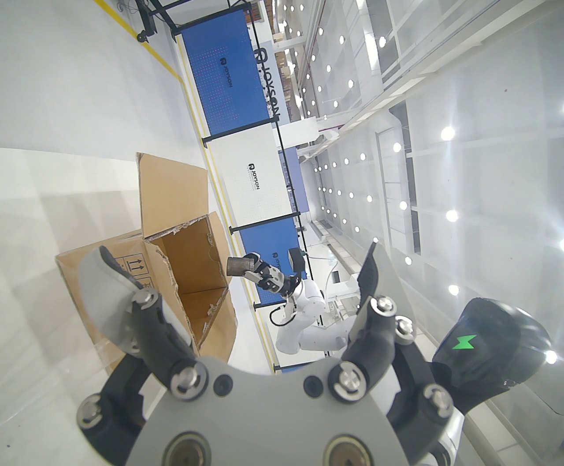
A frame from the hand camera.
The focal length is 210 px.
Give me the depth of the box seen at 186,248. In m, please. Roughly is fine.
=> Approximately 0.6m.
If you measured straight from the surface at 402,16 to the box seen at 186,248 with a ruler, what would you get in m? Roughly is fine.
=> ~5.8m
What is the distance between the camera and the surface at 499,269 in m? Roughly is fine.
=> The camera is 3.3m from the surface at 499,269.
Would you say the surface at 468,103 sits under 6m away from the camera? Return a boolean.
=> true
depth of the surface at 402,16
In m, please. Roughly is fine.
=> 3.6m from the camera.
